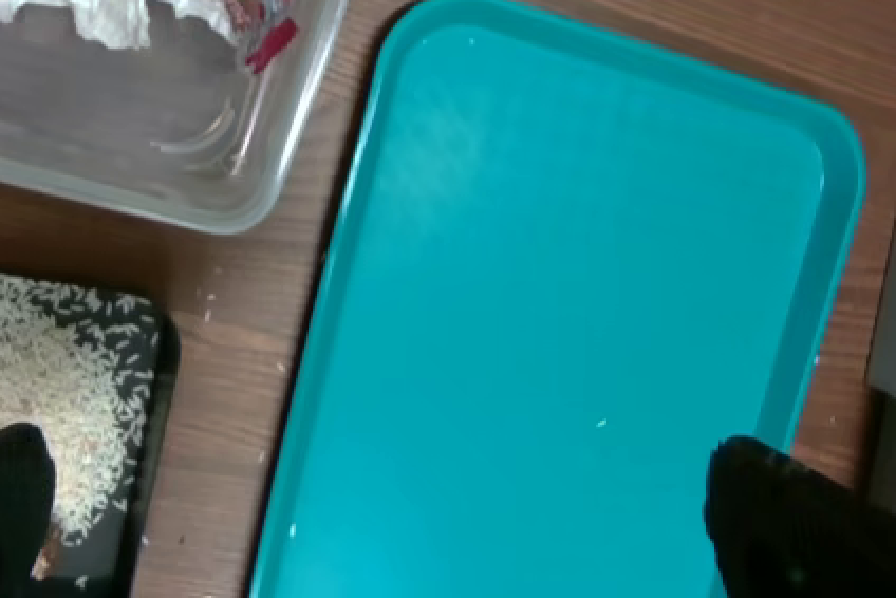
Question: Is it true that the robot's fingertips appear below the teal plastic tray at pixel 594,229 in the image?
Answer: Yes.

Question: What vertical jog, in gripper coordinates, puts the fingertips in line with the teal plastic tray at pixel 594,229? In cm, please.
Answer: Down 10.1 centimetres.

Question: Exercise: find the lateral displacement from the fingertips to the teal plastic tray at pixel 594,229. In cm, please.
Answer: Right 11.9 centimetres.

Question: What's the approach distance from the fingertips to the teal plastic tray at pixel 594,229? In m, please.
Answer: 0.271 metres.

